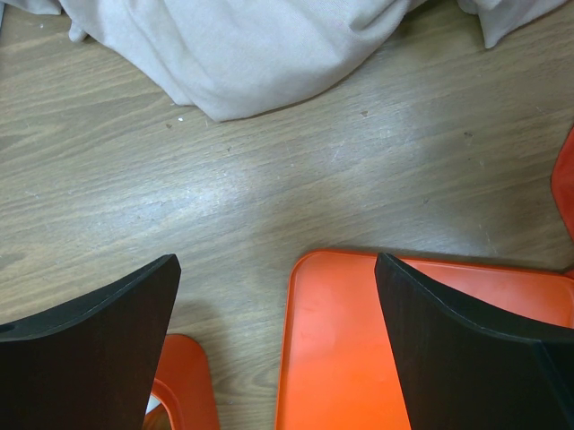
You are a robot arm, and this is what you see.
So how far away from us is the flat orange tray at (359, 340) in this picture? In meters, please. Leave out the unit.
0.239
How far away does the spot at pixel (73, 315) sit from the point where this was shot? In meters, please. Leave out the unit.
0.084
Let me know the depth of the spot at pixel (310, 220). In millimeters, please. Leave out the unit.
234
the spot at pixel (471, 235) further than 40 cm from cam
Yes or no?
no
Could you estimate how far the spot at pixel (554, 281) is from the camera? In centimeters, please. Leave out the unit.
22.3
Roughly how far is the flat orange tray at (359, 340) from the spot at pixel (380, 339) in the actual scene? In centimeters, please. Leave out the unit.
1.5
